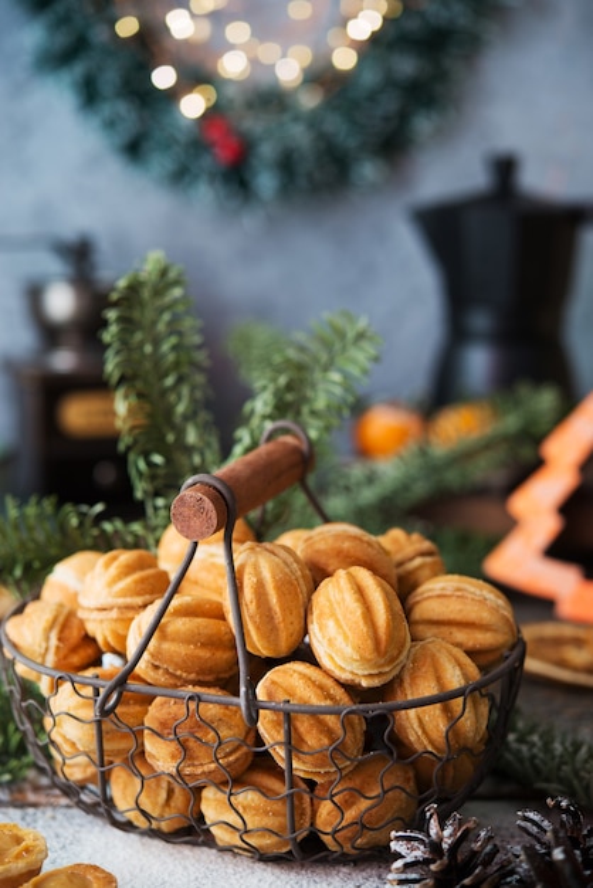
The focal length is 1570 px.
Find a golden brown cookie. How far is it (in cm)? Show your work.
Position in the image: (358, 627)
Opposite edges: (339, 569), (376, 687)
Size in pixels = √((376 − 339)² + (687 − 569)²) = 124 px
Physical size ≈ 4.1 cm
Distance from the camera = focal length × physical size / size in pixels = 1570 × 4.1 / 124 = 51.9 cm
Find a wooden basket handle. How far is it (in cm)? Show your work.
Position in the image: (243, 485)
Opposite edges: (175, 526), (307, 447)
Size in pixels = √((307 − 175)² + (526 − 447)²) = 154 px
Physical size ≈ 5.4 cm
Distance from the camera = focal length × physical size / size in pixels = 1570 × 5.4 / 154 = 55.1 cm
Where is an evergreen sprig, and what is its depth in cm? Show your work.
Position in the image: (159, 383)
Opposite edges: (148, 256), (162, 525)
Size in pixels = √((162 − 148)² + (525 − 256)²) = 269 px
Physical size ≈ 11.4 cm
Distance from the camera = focal length × physical size / size in pixels = 1570 × 11.4 / 269 = 66.5 cm
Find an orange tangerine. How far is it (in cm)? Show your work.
Position in the image: (388, 430)
Opposite edges: (353, 441), (423, 417)
Size in pixels = √((423 − 353)² + (441 − 417)²) = 74 px
Physical size ≈ 5.4 cm
Distance from the camera = focal length × physical size / size in pixels = 1570 × 5.4 / 74 = 114.6 cm
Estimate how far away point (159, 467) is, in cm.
66.5
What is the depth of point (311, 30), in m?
1.471
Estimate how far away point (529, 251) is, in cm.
118.5
